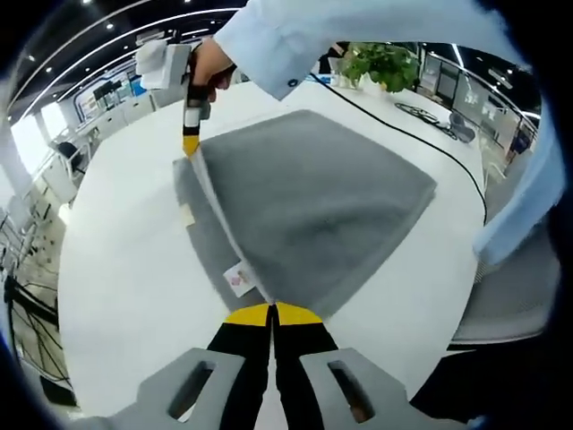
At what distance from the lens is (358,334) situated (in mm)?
135

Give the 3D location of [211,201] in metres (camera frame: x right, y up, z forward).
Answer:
(-0.089, 0.022, 0.236)

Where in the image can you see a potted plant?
[384,63]

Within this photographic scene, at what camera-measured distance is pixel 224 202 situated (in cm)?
23.5

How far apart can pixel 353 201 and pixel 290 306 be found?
176mm

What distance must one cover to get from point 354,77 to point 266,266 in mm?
867

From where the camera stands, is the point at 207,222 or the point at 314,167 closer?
the point at 207,222

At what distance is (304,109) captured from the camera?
446 millimetres

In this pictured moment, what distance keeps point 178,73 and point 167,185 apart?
0.18 meters

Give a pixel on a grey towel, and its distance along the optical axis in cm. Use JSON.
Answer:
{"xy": [314, 193], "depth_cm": 24.2}

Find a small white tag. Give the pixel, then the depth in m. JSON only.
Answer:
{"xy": [237, 279], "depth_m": 0.170}

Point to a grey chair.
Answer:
(510,296)

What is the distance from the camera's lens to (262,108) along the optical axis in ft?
1.60

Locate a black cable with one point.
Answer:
[397, 128]

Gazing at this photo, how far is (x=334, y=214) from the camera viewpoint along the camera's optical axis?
0.22 m

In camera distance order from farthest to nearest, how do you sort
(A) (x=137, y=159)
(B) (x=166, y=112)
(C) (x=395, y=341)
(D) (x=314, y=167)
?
(B) (x=166, y=112) > (A) (x=137, y=159) > (D) (x=314, y=167) > (C) (x=395, y=341)

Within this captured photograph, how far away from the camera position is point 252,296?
0.518 ft

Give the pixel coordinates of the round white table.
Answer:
(115, 260)

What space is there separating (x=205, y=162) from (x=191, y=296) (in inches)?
8.99

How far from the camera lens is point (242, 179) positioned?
0.870 feet

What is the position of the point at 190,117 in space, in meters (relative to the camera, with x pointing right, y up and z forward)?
(-0.130, 0.145, 0.224)

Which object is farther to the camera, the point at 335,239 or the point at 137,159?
the point at 137,159

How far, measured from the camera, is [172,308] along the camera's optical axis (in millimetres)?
149
